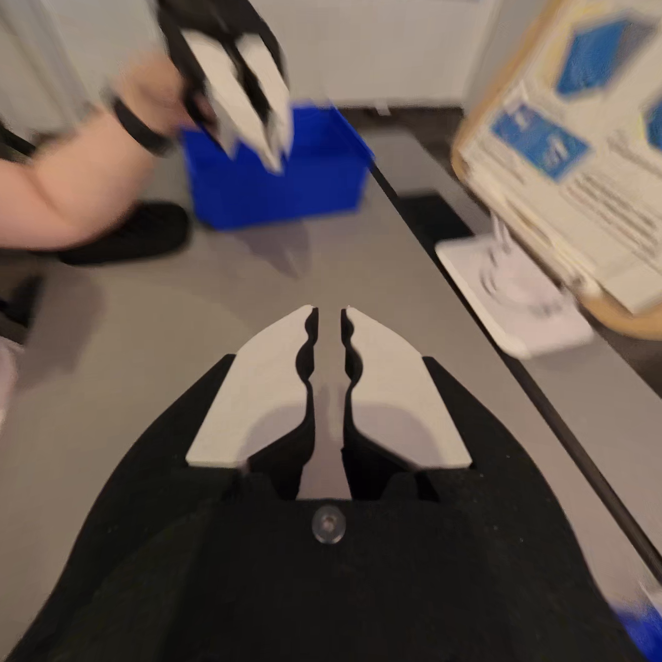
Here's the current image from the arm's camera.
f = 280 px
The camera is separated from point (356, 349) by 3.8 inches.
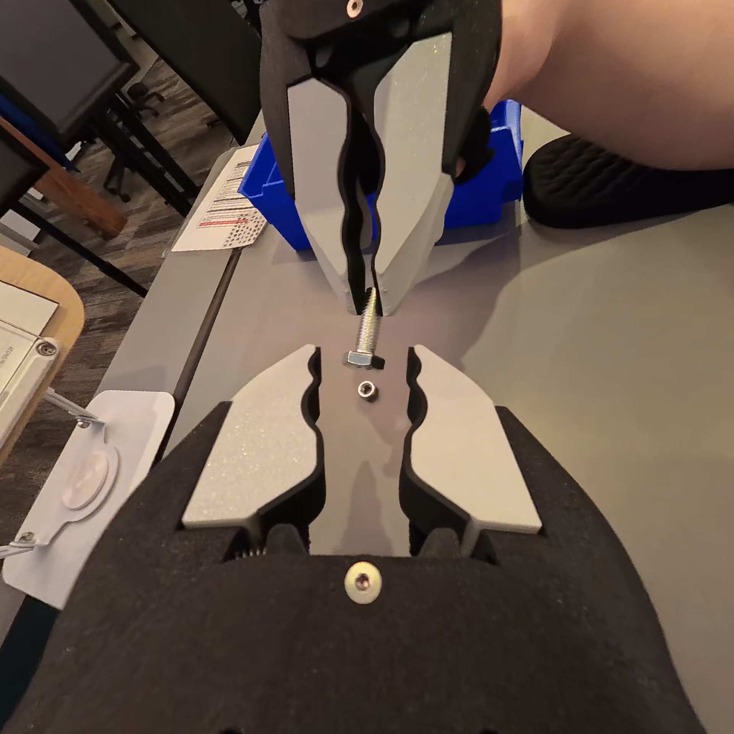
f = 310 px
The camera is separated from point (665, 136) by 8.8 inches.
